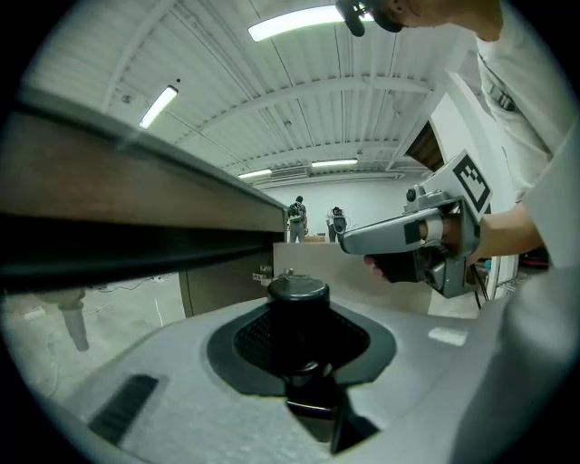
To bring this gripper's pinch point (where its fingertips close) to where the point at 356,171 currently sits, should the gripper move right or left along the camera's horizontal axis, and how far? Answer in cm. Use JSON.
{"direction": "right", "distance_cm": 209.0}

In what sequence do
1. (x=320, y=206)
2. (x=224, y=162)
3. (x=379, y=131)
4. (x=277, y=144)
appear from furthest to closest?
(x=320, y=206), (x=224, y=162), (x=277, y=144), (x=379, y=131)

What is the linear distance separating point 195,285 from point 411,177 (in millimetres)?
5977

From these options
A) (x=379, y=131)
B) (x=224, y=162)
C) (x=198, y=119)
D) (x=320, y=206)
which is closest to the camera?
(x=198, y=119)

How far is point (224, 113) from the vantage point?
192.7 centimetres

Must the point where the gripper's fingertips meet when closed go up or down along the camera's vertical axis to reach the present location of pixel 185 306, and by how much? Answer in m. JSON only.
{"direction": "down", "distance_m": 0.266}

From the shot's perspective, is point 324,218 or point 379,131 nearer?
point 379,131

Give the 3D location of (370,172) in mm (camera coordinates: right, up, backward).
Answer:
(2453, 1809, -3866)

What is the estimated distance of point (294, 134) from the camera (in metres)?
2.77

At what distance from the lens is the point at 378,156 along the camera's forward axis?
326.2cm

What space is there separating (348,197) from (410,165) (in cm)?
226.7

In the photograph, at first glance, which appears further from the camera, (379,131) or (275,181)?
(275,181)

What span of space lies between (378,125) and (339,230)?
8.602 feet

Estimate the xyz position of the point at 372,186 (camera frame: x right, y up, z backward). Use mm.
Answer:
(2718, 1469, -4192)

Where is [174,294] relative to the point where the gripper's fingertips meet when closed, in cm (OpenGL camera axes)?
(-137.9, -69.8, -108.3)

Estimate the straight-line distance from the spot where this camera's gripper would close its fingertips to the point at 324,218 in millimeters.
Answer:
4662

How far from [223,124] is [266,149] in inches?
52.26

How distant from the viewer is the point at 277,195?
5.13 m

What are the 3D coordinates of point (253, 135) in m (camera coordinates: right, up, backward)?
(-0.923, 2.156, -2.722)

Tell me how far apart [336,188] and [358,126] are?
2.34m

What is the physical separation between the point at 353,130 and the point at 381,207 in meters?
2.73

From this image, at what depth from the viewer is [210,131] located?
2.38m

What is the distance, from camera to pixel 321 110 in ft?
6.66

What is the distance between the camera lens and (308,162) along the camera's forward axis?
4.04 metres

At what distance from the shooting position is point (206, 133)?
2.41 meters

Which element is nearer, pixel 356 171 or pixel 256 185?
pixel 356 171

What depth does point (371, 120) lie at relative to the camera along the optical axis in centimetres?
211.6
